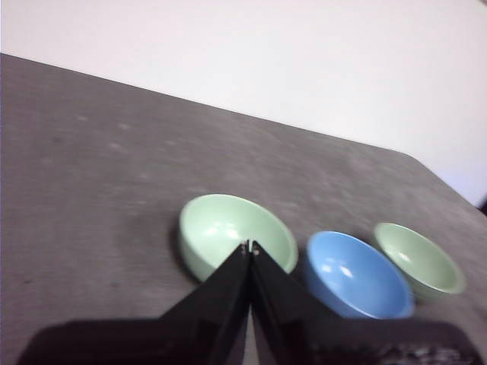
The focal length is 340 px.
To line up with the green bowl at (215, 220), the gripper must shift left.
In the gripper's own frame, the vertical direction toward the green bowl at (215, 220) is down.
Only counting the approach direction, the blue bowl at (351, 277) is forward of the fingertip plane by 29 centimeters.
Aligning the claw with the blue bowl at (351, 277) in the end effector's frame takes 14 centimeters to the right and 22 centimeters down.
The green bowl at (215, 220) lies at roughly 43 centimeters from the camera.
